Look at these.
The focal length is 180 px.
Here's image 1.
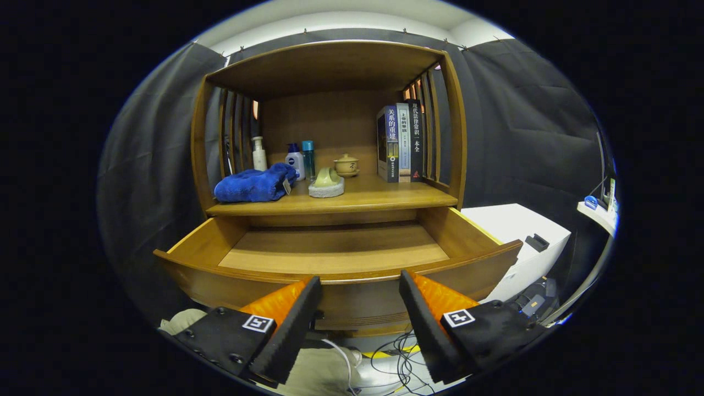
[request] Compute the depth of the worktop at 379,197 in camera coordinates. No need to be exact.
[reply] around 0.40 m
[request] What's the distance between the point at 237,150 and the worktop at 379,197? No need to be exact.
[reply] around 0.51 m
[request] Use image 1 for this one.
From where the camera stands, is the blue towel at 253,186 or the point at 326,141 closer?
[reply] the blue towel at 253,186
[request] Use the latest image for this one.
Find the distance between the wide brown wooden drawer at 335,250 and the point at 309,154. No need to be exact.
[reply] around 0.41 m
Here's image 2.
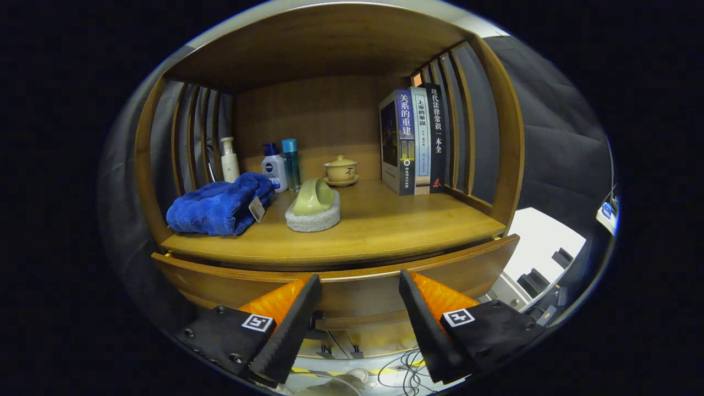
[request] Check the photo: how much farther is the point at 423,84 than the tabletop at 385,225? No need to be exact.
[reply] around 0.04 m
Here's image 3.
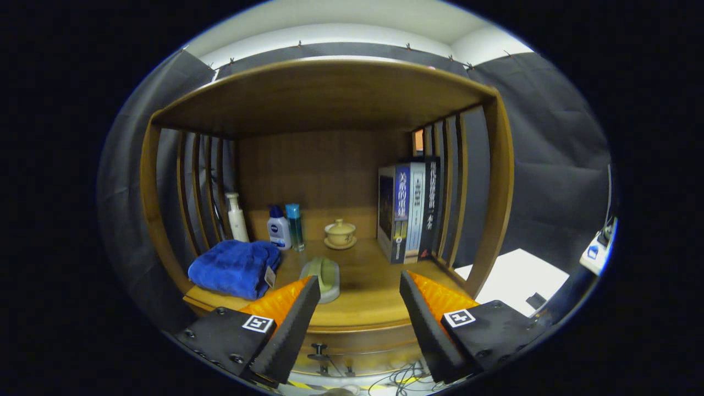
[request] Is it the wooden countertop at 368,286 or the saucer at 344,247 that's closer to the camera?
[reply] the wooden countertop
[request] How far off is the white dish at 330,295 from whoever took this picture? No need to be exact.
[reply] around 0.28 m
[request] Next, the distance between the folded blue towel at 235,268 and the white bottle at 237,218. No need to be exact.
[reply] around 0.26 m
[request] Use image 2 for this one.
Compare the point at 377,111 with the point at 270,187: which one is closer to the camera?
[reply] the point at 270,187
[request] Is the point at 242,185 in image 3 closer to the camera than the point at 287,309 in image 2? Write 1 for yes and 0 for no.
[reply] 0
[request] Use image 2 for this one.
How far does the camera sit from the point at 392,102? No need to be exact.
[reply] around 0.32 m
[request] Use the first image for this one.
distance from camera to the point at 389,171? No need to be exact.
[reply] around 0.52 m
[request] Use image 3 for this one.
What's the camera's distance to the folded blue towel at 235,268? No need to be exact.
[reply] around 0.27 m
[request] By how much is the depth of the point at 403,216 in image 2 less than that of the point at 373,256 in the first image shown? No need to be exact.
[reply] 0.12 m
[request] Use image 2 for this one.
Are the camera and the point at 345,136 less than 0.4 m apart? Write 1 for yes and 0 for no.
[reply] 0
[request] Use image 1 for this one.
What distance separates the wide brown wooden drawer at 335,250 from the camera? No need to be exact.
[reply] around 0.41 m
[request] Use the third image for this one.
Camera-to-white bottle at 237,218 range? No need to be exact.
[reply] around 0.47 m
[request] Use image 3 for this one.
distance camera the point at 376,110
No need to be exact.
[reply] around 0.34 m
